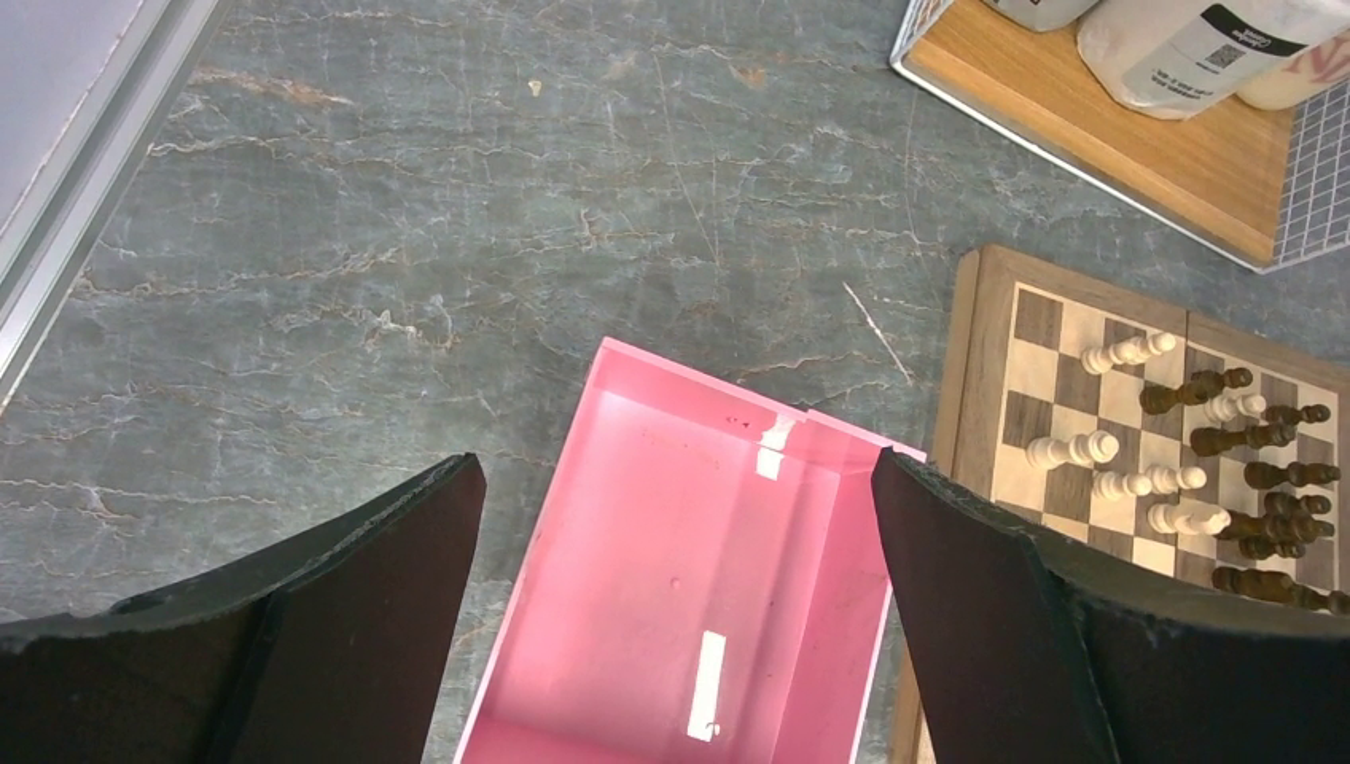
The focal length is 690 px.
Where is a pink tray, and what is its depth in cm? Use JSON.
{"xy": [686, 648], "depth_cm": 32.8}
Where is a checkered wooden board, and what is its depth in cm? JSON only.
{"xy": [1065, 401], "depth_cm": 38.3}
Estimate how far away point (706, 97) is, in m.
0.39
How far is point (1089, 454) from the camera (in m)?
0.33
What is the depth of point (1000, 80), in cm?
42.9
